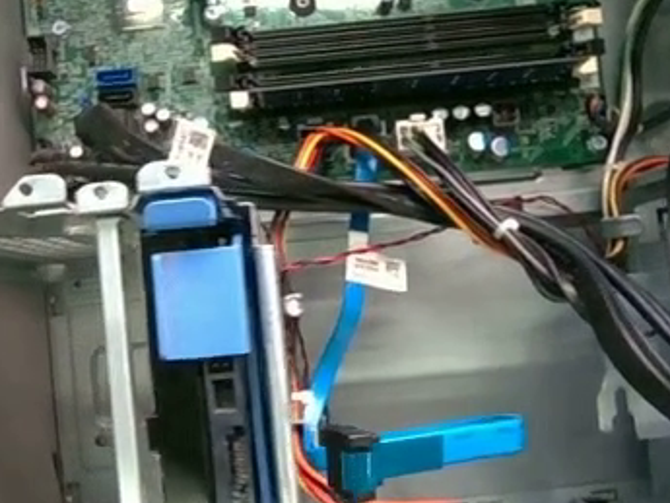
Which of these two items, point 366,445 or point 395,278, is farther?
point 395,278

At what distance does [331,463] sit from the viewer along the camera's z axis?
219 mm

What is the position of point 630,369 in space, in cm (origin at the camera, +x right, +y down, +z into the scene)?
(8.4, 3.4, 22.7)

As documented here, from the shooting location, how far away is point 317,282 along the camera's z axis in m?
0.340

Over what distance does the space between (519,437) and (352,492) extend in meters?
0.050

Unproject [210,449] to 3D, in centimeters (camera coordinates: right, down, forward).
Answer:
(-3.1, 4.9, 18.6)

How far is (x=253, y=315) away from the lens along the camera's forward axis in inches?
7.64

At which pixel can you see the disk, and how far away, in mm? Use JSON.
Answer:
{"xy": [195, 301], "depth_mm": 183}

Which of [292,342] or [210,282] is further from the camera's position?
[292,342]

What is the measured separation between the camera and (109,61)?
1.064 feet

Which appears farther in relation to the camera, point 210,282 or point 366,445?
point 366,445

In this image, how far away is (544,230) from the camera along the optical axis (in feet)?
0.907

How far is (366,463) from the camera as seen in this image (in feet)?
0.686

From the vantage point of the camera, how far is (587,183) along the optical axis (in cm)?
34.4

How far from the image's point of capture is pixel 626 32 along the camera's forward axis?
0.339 meters

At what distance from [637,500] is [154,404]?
0.241m

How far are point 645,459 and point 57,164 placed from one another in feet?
0.905

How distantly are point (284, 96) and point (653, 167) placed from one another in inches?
5.74
